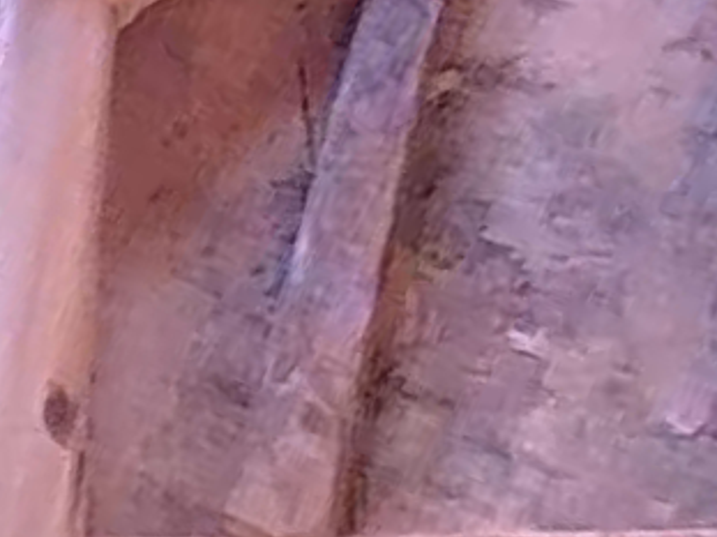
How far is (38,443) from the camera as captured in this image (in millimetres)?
414

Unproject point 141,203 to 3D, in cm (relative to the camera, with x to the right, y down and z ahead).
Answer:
(-7.7, -2.3, 49.8)

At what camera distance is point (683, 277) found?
19.58 inches

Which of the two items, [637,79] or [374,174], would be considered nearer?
[374,174]

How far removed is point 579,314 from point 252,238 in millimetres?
113

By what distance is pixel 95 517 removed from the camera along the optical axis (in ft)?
1.488

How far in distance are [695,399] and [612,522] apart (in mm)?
52

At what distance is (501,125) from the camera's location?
515 millimetres

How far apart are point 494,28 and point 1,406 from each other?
232mm

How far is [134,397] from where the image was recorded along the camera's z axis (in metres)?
0.475

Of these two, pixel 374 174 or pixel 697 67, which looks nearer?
pixel 374 174

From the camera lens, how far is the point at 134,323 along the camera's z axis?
19.08 inches

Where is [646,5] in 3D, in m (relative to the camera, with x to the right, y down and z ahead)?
(0.107, -0.098, 0.534)

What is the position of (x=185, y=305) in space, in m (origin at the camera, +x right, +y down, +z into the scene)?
(-0.060, 0.013, 0.485)

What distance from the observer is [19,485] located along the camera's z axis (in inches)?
16.09

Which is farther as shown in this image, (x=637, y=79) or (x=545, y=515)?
(x=637, y=79)

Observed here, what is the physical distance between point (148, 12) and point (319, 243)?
128 mm

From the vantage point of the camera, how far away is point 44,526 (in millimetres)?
403

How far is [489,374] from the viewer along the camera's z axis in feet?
1.580

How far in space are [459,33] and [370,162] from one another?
8.1 cm
